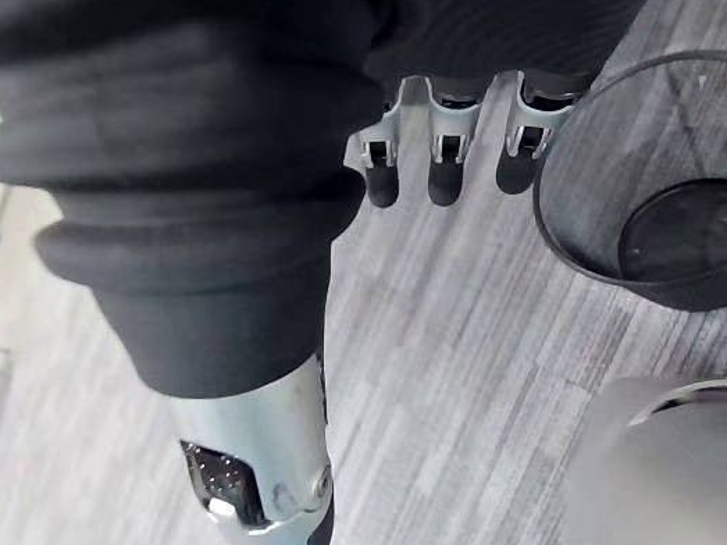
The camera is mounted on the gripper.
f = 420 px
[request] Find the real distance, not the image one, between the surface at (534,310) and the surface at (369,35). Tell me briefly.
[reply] Straight line: 634 millimeters.
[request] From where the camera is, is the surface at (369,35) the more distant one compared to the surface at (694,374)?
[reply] no
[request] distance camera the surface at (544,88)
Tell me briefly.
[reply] I'd say 114 millimeters.
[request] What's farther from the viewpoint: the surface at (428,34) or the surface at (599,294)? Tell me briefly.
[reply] The surface at (599,294) is deeper.
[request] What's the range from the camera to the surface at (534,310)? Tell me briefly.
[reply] Its depth is about 632 millimeters.
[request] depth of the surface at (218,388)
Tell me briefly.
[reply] About 73 millimeters.
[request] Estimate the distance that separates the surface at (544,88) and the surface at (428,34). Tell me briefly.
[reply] Best guess: 51 millimeters.
